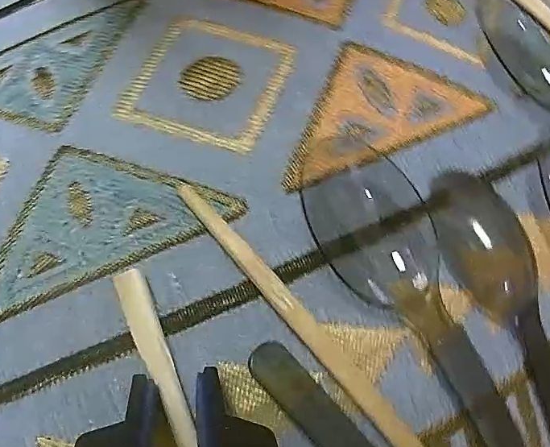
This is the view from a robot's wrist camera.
Tell me if the spot at (458, 283) is beyond 300mm from the camera. (Y/N) Answer: N
Find the depth of the spot at (199, 362). Answer: ~130mm
Do you think the spot at (419, 56) or the spot at (238, 159) is closer to the camera? Answer: the spot at (238, 159)
Check whether the distance from the camera to the spot at (152, 95) exceeds 240mm. (Y/N) Answer: N
